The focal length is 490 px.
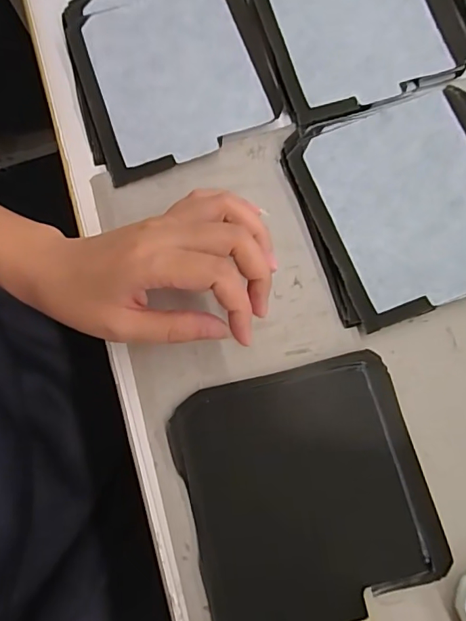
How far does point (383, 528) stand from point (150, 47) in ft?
1.153

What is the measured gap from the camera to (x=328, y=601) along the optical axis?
0.271 m

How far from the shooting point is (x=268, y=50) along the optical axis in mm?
349

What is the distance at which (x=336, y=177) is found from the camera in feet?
1.051

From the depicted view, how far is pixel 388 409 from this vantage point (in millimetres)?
294

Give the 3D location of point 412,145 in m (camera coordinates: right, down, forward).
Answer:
(0.121, -0.112, 0.326)

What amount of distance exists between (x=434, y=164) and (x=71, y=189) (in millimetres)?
247

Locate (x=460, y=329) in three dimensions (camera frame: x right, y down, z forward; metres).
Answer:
(0.142, 0.011, 0.304)

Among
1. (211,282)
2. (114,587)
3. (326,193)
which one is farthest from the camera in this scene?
(114,587)

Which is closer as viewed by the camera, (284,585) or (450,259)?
(284,585)

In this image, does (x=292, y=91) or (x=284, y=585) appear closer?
(x=284, y=585)

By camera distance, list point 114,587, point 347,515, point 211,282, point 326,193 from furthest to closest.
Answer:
1. point 114,587
2. point 326,193
3. point 347,515
4. point 211,282

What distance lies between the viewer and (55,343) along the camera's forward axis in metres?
0.421

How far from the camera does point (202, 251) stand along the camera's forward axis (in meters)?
0.260

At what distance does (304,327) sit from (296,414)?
55mm

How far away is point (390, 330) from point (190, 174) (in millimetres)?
168

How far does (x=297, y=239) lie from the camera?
1.053 feet

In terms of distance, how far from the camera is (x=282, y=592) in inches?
10.73

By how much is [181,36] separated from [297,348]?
9.41 inches

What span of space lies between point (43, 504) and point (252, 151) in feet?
0.978

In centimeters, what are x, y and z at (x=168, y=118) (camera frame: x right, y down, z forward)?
(-4.4, -13.4, 33.3)

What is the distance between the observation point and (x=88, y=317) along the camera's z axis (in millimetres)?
270

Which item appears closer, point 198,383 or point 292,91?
point 198,383
